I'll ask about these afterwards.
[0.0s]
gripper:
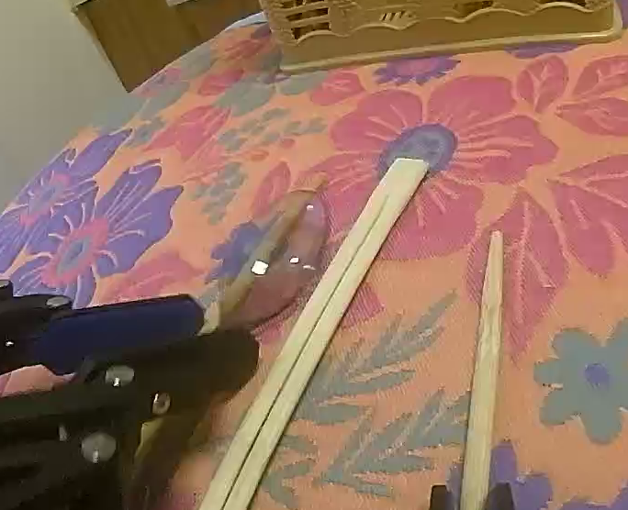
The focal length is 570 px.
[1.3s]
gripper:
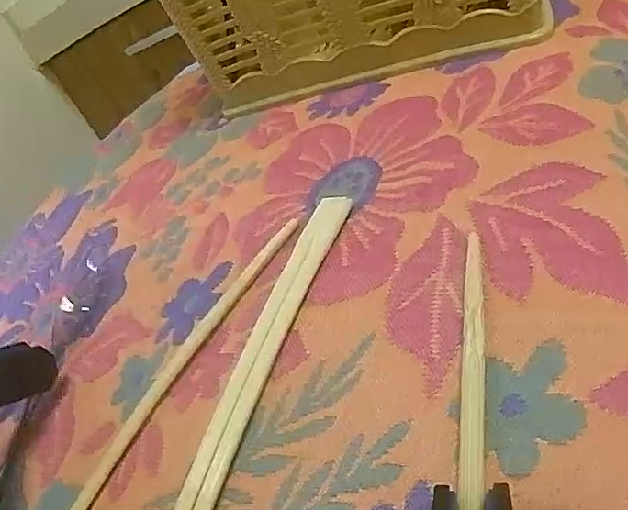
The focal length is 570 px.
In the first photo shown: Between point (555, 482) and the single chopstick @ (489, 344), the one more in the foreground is point (555, 482).
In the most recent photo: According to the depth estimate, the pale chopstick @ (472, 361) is 14.0 cm from the camera.
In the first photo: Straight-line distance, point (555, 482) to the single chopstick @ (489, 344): 4.1 cm.
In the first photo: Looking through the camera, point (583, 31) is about 24.4 cm away.
